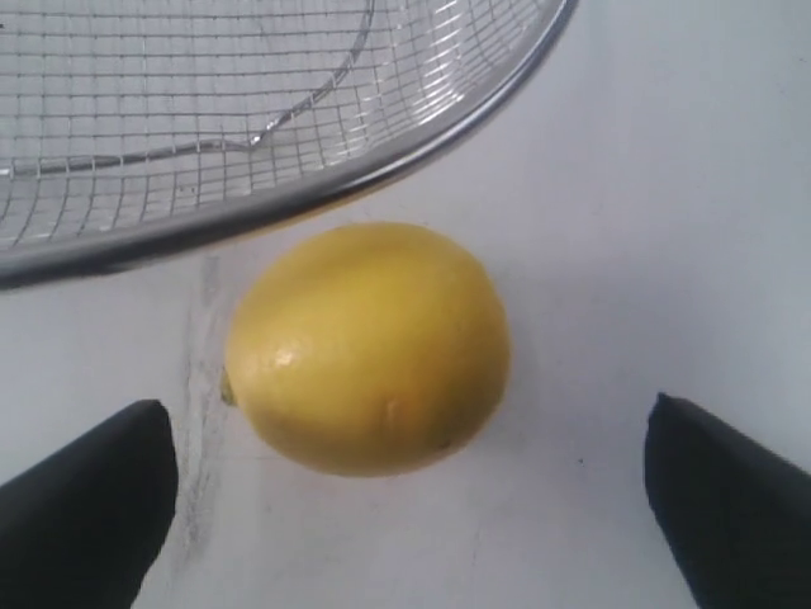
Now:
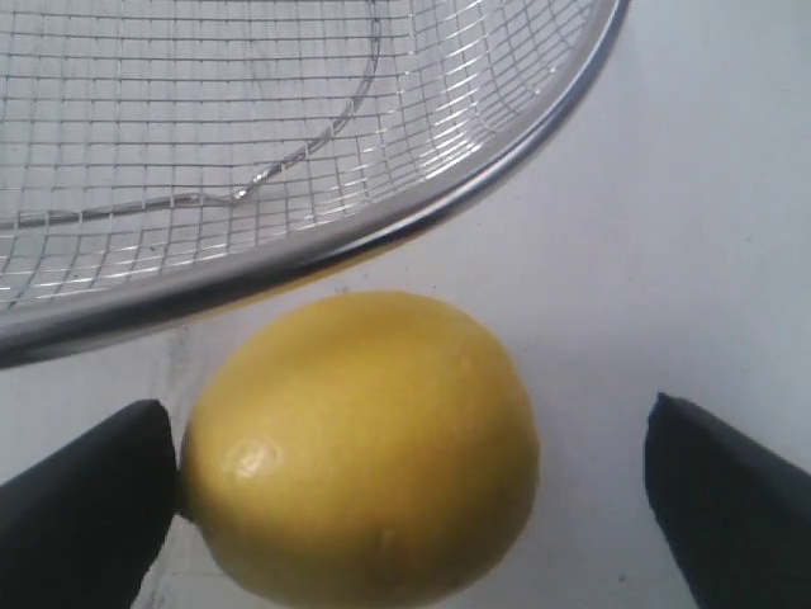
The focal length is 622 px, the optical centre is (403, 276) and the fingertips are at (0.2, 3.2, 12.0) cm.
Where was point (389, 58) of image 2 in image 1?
[383, 14]
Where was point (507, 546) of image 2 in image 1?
[486, 416]
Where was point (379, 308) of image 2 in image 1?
[381, 234]
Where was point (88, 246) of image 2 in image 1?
[130, 187]
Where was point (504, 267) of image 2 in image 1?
[487, 201]
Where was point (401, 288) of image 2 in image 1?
[399, 219]
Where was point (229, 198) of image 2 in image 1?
[247, 143]
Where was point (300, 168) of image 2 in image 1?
[307, 116]
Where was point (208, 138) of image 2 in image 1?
[225, 90]
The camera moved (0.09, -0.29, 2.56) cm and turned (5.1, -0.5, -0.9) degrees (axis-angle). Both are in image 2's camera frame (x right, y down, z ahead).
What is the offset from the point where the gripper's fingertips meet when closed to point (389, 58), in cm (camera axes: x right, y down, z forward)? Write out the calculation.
Same point in image 1: (383, 14)
Lens distortion: small
Corrected for the turn = (383, 14) rotated by (-5.1, 0.5, 0.9) degrees = (393, 77)
Parallax in y = 77 − 58 = 19 px
Pixels from centre = 77 − 276 = -199 px
Depth = (focal length × move down − pixels from centre × move ahead) ÷ parallax = (622 × (-0.29) − (-199) × 2.56) ÷ 19 = (-180.38 − (-509.44)) ÷ 19 = 329.06 ÷ 19 = 17.3 cm
Right of the camera = (x − centre x) × depth ÷ focal length = (389 − 403) × 17.3 ÷ 622 = -0.4 cm
Down from the camera = (y − centre y) × depth ÷ focal length = (58 − 276) × 17.3 ÷ 622 = -6.1 cm
From the fingertips = (right, down, depth) − fingertips = (-0.4, -6.1, 17.3) − (0.2, 3.2, 12.0) = (-0.6, -9.3, 5.3) cm
Between the fingers? no
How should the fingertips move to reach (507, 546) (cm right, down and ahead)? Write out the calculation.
Same point in image 1: (486, 416)
Lens distortion: small
Corrected for the turn = (486, 416) rotated by (-5.1, 0.5, 0.9) degrees = (491, 477)
Parallax in y = 477 − 546 = -69 px
Pixels from centre = 477 − 276 = 201 px
Depth = (focal length × move down − pixels from centre × move ahead) ÷ parallax = (622 × (-0.29) − 201 × 2.56) ÷ (-69) = (-180.38 − 514.56) ÷ (-69) = -694.94 ÷ (-69) = 10.1 cm
Right of the camera = (x − centre x) × depth ÷ focal length = (507 − 403) × 10.1 ÷ 622 = 1.7 cm
Down from the camera = (y − centre y) × depth ÷ focal length = (546 − 276) × 10.1 ÷ 622 = 4.4 cm
From the fingertips = (right, down, depth) − fingertips = (1.7, 4.4, 10.1) − (0.2, 3.2, 12.0) = (1.5, 1.2, -1.9) cm
Between the fingers? yes
